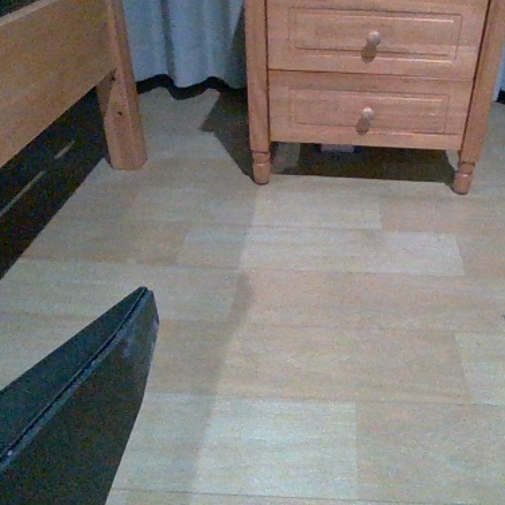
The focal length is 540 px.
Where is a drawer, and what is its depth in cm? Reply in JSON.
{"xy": [323, 30], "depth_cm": 89.2}
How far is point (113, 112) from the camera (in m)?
1.035
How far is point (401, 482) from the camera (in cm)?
58.1
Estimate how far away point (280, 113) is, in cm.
97.3
